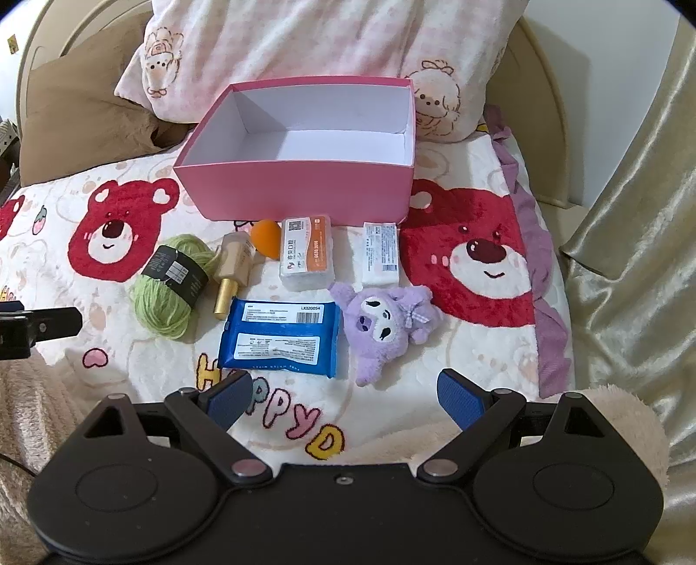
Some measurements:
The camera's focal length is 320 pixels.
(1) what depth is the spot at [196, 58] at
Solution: 15.0 inches.
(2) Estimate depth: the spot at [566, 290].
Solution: 22.7 inches.
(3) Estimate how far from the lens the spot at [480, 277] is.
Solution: 13.7 inches.
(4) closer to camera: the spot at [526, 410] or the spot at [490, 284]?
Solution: The spot at [526, 410].
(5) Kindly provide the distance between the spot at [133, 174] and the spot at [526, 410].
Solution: 26.3 inches.
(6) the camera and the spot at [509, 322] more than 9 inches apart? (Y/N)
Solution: Y.
